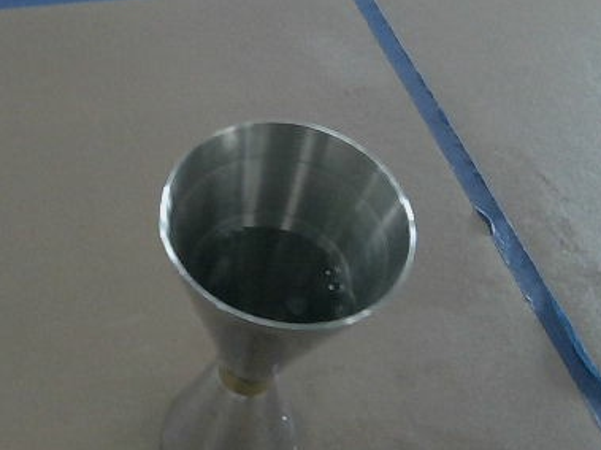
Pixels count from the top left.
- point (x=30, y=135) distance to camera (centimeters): 28.8
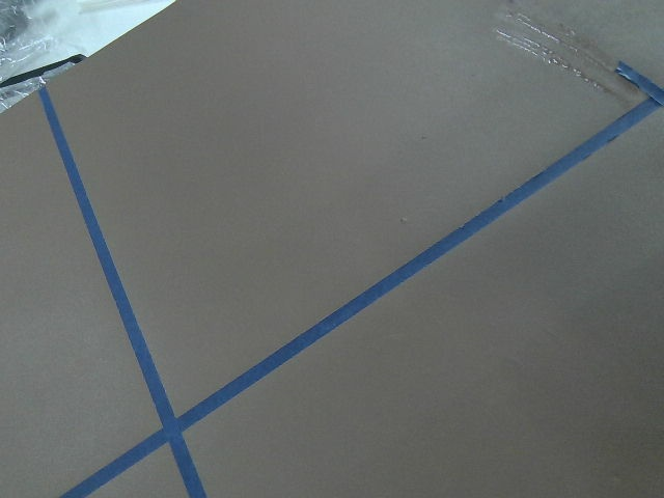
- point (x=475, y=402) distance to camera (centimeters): 28.3
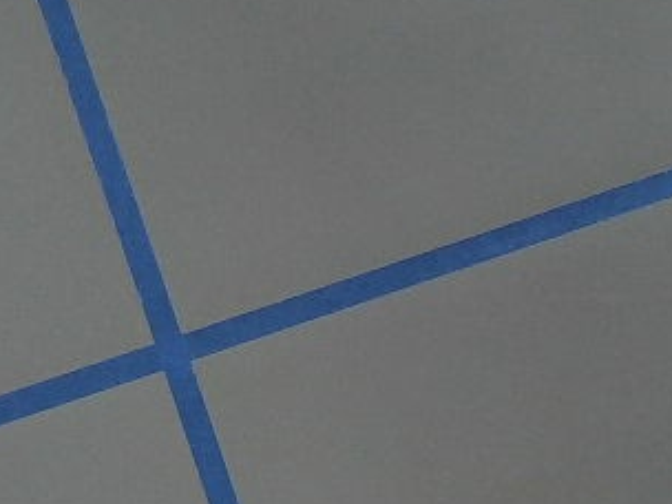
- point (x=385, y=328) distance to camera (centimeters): 36.9
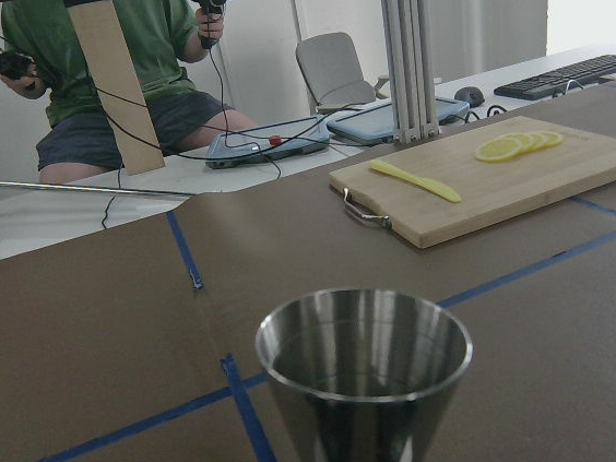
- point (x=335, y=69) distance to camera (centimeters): 235.7
